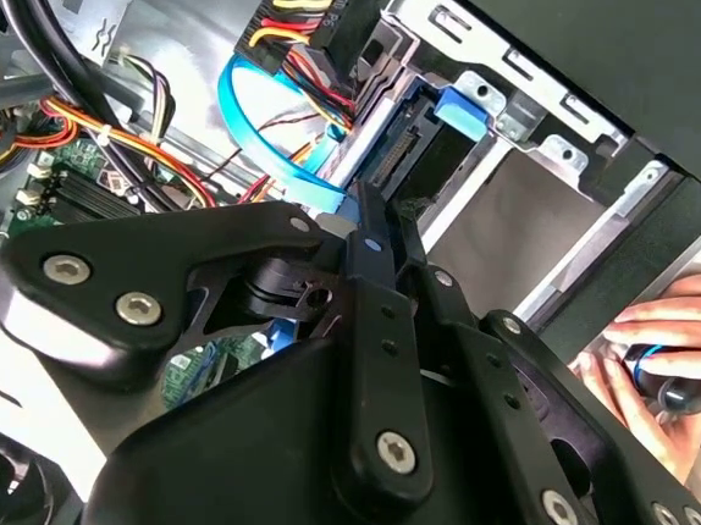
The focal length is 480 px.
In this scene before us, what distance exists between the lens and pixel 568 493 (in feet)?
0.228

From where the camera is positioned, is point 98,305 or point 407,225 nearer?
point 98,305

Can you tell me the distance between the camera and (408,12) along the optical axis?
12.9 cm

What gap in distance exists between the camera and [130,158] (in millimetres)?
232

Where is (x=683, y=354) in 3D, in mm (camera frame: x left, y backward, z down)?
(-232, -340, 64)

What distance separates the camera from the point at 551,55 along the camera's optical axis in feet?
0.427

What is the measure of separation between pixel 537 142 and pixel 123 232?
5.06 inches

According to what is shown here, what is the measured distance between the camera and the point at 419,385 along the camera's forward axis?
79mm

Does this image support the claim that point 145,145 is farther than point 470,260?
No

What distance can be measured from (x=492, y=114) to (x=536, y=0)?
0.035 meters

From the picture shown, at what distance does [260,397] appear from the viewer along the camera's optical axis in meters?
0.071

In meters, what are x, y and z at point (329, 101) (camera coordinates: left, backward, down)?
(0.009, -0.194, -0.065)

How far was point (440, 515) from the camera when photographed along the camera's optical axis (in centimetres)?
6.7

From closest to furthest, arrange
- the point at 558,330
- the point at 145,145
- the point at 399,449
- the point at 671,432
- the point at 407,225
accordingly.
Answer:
1. the point at 399,449
2. the point at 407,225
3. the point at 558,330
4. the point at 145,145
5. the point at 671,432

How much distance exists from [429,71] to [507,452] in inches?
4.85

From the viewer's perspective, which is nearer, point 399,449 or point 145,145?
point 399,449

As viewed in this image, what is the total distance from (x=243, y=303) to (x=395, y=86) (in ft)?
0.354

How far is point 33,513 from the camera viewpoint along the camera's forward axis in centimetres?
31.7

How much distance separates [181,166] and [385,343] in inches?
7.01

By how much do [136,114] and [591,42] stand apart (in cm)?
26.3

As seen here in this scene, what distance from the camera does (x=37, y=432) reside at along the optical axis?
0.235 ft

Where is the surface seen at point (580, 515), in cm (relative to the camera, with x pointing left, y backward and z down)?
(-3.1, -6.6, 3.4)

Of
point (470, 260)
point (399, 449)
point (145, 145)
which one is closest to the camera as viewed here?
point (399, 449)
